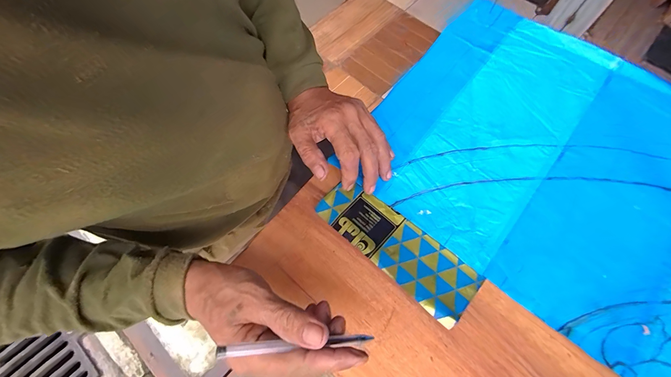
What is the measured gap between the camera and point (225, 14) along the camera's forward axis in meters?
0.258

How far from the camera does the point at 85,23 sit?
158mm

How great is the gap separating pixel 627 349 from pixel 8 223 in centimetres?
53.4

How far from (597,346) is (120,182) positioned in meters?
0.471

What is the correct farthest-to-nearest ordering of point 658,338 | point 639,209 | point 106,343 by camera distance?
point 106,343 → point 639,209 → point 658,338

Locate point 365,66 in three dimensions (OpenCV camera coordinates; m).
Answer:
(0.167, -0.673, 1.632)

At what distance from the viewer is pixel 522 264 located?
1.135 feet

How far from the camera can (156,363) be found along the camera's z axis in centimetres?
121.7

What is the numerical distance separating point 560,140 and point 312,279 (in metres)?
0.375

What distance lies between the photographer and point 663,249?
0.339 m

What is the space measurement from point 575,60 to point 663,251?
0.288 meters

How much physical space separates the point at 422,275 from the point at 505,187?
16.2cm

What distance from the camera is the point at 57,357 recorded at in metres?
1.271

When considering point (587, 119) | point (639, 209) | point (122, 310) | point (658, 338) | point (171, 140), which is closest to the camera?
point (171, 140)

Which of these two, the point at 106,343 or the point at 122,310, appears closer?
the point at 122,310

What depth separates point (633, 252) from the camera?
13.43 inches

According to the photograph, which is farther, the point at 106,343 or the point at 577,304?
the point at 106,343

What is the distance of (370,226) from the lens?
0.367m

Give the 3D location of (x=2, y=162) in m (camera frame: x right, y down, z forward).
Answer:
(-0.181, -0.014, 0.161)

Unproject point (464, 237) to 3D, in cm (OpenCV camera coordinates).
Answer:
(15.5, 5.9, 35.7)

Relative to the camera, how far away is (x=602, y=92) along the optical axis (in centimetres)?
42.3

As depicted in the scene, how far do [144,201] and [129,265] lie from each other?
0.066 metres

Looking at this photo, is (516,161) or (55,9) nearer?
(55,9)
